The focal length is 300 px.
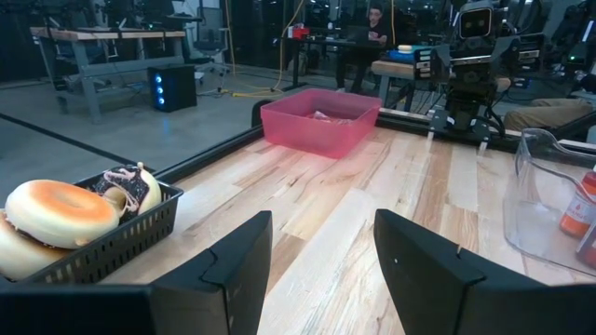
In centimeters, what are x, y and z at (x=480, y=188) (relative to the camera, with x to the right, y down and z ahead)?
(28.8, 2.8, 47.9)

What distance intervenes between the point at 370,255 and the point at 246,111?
131.95 inches

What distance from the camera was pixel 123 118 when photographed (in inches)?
118.49

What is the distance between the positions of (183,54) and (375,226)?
12.300 ft

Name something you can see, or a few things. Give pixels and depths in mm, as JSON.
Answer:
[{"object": "glazed doughnut", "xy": [58, 210], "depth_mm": 236}]

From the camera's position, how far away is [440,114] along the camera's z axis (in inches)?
27.31

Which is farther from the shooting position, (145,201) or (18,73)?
(18,73)

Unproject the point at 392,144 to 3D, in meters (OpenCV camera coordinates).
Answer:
(0.196, -0.055, 0.638)

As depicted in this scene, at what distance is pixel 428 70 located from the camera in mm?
521

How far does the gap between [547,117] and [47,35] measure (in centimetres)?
384.1

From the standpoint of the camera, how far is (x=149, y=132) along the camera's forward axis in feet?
9.001

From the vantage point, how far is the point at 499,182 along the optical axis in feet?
1.639

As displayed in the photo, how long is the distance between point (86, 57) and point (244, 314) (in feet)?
10.405

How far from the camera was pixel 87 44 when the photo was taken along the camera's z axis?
2551 mm

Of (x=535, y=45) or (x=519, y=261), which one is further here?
(x=535, y=45)

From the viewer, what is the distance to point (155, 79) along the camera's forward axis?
296.9 cm

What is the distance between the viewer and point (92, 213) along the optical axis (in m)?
0.259

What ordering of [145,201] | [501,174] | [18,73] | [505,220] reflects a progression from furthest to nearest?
[18,73], [501,174], [505,220], [145,201]
